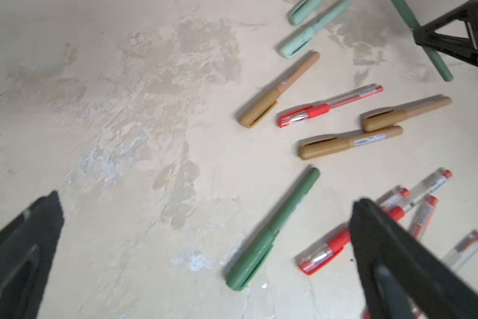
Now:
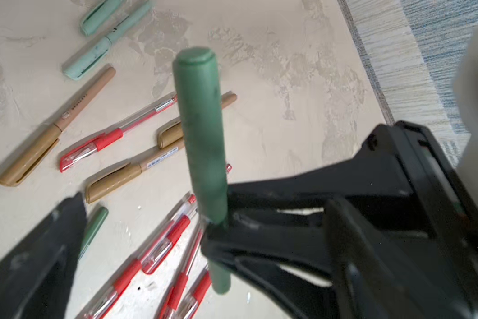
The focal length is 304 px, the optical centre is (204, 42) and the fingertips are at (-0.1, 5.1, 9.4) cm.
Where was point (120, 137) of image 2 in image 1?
[327, 111]
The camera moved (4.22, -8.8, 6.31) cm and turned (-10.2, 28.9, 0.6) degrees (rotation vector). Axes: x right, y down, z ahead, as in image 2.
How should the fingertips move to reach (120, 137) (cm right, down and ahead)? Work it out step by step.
Same point in image 1: (327, 111)
Lens distortion: small
Corrected for the turn = (327, 111) rotated by (10.2, -28.9, -0.6) degrees = (166, 52)
Disparity in y = 52 - 137 = -85 px
Pixels from centre = 52 - 42 = 10 px
Depth = (focal length · move down - pixels from centre · move ahead) / disparity = (304 · (-8.8) - 10 · 6.31) / (-85) = (-2675.2 - 63.1) / (-85) = -2738.3 / (-85) = 32.2 cm
Right of the camera ≈ -8.9 cm
Down from the camera ≈ 9.4 cm
Offset = (right, down, depth) - fingertips = (-8.9, 9.4, 32.2) - (-0.1, 5.1, 9.4) = (-8.8, 4.3, 22.8) cm
Between the fingers? no
